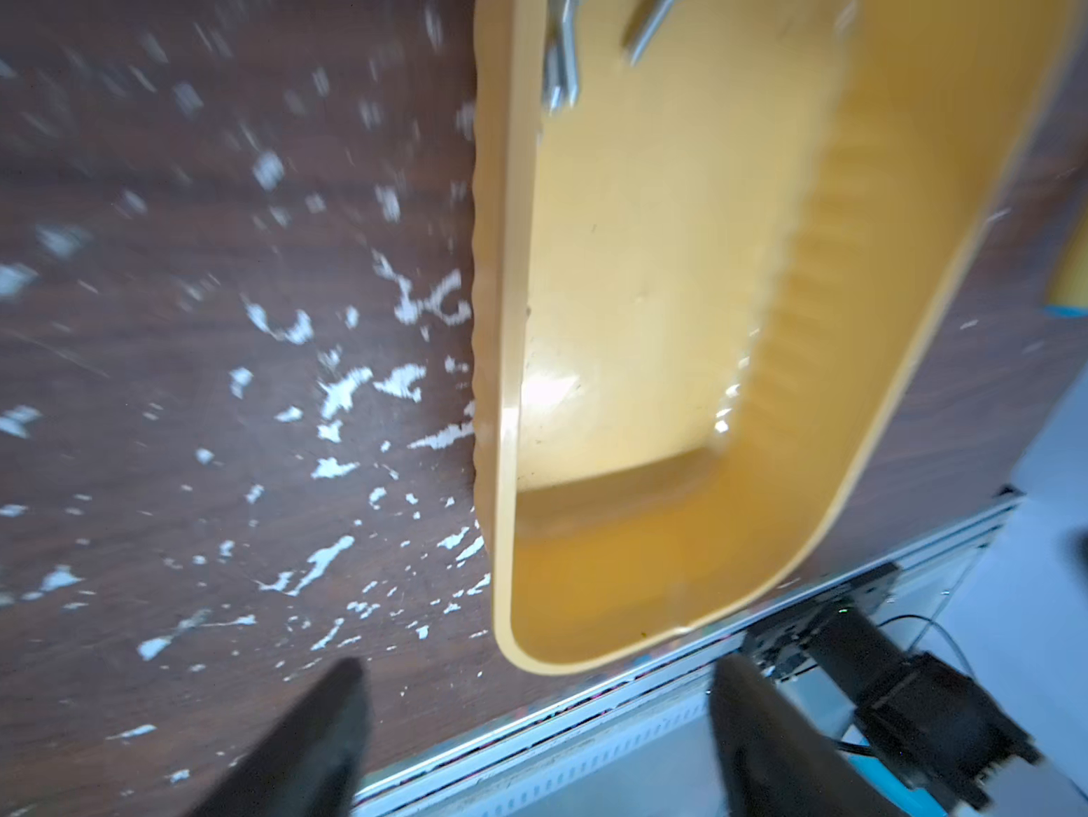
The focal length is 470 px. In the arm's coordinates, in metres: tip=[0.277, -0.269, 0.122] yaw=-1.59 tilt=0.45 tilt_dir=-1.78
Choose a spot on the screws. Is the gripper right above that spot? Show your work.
Screws: at (562, 65)
Spot straight below the gripper: (411, 413)
Offset right in the picture ≈ 0.058 m
Offset up in the picture ≈ 0.102 m
Picture right, in the arm's axes = (cos(yaw), sin(yaw)) = (cos(-1.59), sin(-1.59)) = (-0.019, -1.000)
Picture up, in the arm's axes = (-sin(yaw), cos(yaw)) = (1.000, -0.019)
Move = offset right × picture right + offset up × picture up = 0.058 × (-0.019, -1.000) + 0.102 × (1.000, -0.019) = (0.101, -0.060) m
Target = tip + move = (0.277, -0.269) + (0.101, -0.060) = (0.378, -0.329) m
Length of the move = √(0.101² + (-0.060)²) = 0.117 m
Lined up (within 0.02 m)? 0.117 ≥ 0.02, so no
